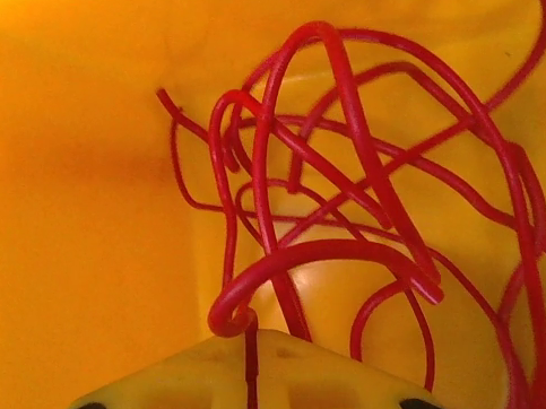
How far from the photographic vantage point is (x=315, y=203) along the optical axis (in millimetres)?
126

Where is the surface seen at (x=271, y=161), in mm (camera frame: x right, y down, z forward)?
(0, -13, 129)

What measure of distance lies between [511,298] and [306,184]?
0.057m

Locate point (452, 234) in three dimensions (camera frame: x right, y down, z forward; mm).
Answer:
(46, 8, 117)

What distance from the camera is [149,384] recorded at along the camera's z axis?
0.069m

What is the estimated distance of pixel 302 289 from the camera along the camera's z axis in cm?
12.9

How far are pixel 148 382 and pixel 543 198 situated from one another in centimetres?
8.9

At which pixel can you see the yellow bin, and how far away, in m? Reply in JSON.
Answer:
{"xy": [50, 196], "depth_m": 0.087}

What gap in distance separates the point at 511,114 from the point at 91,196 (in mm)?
102

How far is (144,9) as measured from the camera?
79 mm

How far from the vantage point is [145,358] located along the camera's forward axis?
0.111 meters

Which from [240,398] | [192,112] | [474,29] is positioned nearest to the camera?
[240,398]

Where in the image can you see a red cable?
(332, 252)

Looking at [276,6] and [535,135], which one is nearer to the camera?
[276,6]

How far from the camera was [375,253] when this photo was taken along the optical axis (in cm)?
7.8

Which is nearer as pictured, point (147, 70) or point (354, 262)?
point (147, 70)

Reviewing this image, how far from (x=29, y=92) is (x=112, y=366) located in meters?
0.063

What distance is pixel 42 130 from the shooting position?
0.085 meters

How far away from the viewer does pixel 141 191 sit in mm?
115
